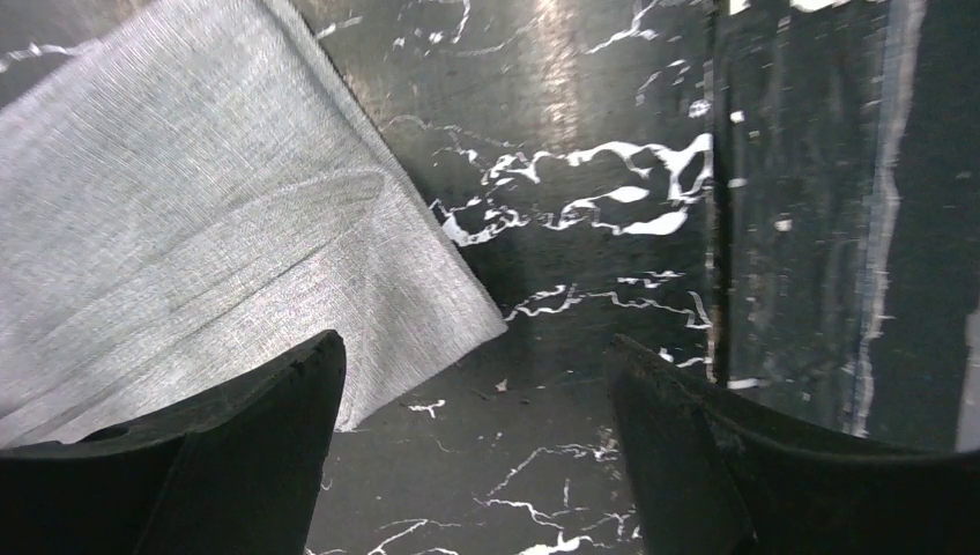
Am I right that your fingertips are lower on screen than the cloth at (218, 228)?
yes
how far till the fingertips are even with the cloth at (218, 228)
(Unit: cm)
5.4 cm
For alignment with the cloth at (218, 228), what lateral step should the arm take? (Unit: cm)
9.7 cm left
